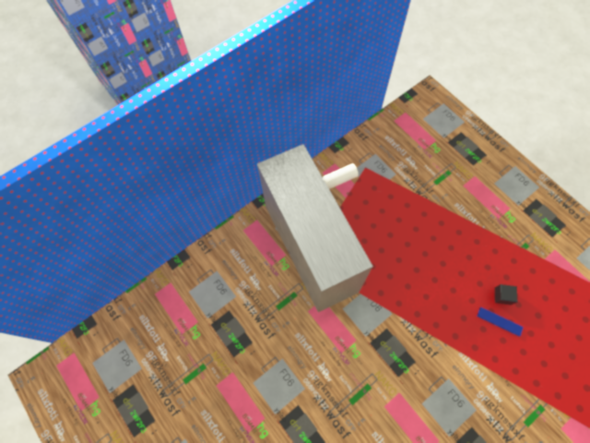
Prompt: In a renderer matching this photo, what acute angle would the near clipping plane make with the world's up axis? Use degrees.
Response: 68

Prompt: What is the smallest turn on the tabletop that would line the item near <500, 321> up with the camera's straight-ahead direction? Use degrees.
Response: 60

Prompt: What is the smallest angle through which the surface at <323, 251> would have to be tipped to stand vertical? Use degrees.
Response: 90

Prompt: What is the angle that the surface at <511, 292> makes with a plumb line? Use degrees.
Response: 90

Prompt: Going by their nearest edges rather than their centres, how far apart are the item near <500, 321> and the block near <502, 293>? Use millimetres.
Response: 18

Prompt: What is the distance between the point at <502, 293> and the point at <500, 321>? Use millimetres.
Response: 47

